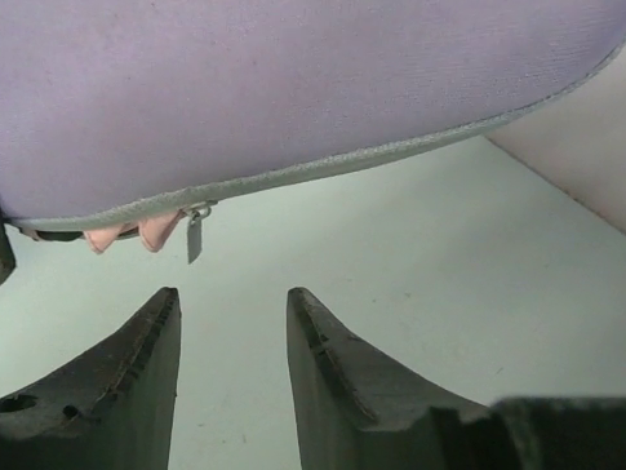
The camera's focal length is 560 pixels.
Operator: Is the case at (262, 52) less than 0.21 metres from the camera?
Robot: yes
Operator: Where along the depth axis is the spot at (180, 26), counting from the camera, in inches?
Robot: Approximately 4.0 inches.
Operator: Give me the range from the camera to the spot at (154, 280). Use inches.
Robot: Approximately 21.1 inches.
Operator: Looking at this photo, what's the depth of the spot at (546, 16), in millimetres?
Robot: Depth: 95 millimetres.
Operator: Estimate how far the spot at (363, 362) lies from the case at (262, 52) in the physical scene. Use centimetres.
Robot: Best guess: 5.8 centimetres.
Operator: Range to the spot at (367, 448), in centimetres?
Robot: Roughly 6.4 centimetres.
